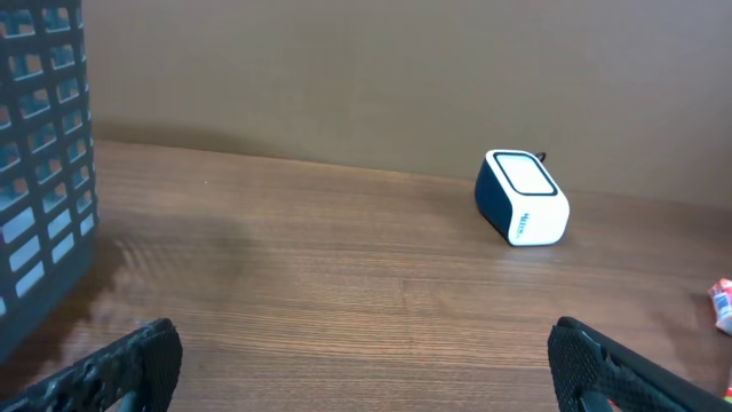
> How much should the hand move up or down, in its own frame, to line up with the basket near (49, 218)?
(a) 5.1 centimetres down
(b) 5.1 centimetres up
(a) 5.1 centimetres down
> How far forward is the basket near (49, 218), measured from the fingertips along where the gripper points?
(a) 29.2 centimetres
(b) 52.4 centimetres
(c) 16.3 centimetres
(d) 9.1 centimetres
(c) 16.3 centimetres
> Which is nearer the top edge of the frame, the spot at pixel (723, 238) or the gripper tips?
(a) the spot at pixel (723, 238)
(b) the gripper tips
(a) the spot at pixel (723, 238)
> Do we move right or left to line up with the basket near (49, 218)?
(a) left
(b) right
(a) left
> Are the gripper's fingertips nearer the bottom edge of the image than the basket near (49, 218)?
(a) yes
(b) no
(a) yes
